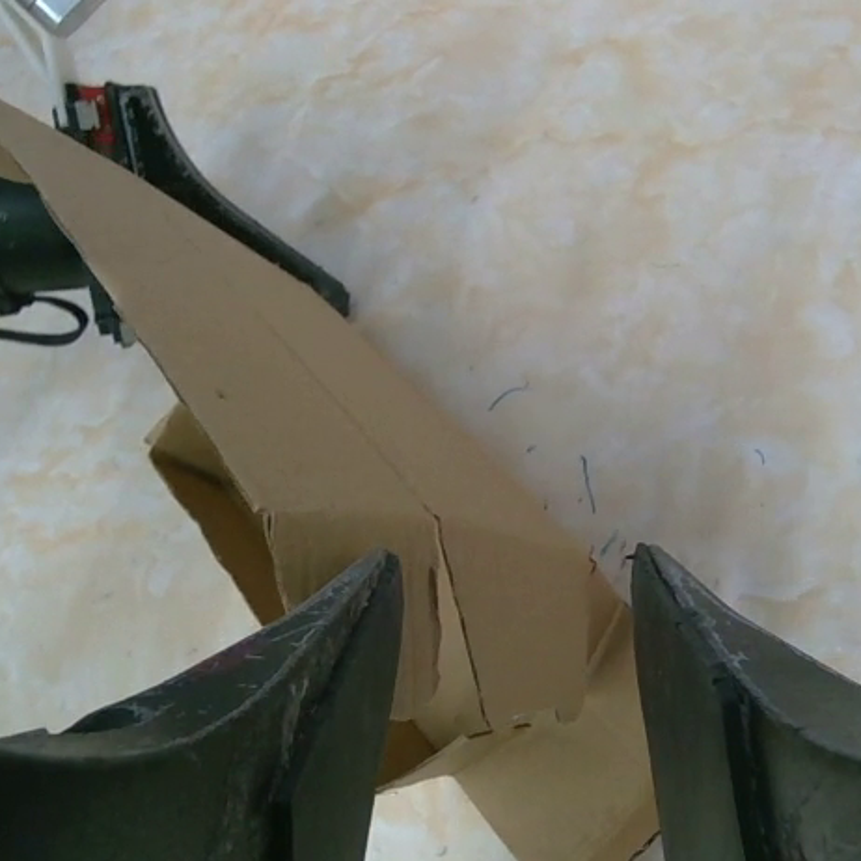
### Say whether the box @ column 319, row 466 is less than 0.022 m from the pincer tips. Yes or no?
No.

